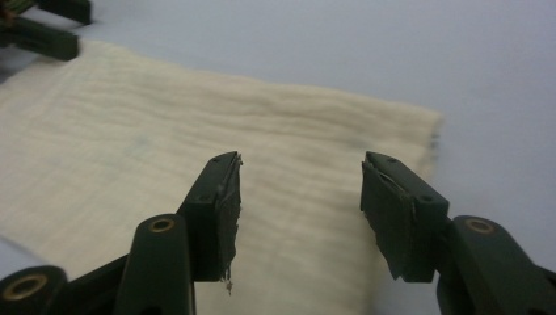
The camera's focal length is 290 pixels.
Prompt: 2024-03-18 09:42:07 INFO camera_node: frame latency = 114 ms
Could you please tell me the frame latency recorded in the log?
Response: The recorded frame latency is 114 ms.

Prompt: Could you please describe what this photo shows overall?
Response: A cream-coloured cloth lies on a plain, pale bluish-grey surface. The dark jaws of a gripper reach in from the bottom of the view, with worn, ragged inner edges. Part of another dark object is visible in the top left corner.

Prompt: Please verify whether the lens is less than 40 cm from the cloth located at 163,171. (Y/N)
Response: Y

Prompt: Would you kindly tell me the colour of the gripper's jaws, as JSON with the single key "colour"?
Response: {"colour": "black"}

